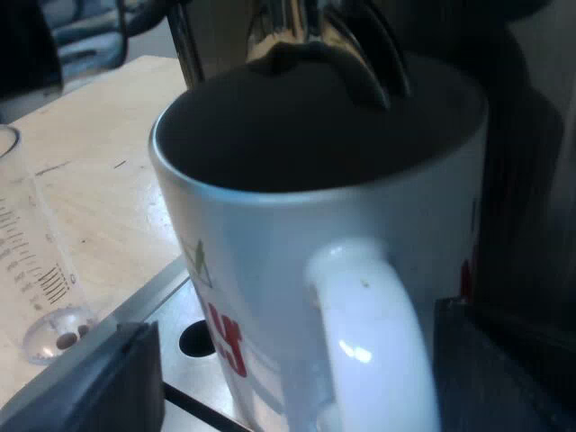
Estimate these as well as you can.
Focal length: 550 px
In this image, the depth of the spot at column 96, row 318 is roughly 30 cm.
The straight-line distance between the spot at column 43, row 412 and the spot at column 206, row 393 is 11 cm.
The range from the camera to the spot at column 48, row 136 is 51 cm.
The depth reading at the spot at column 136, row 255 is 34 cm.
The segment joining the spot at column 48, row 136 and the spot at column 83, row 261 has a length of 22 cm.
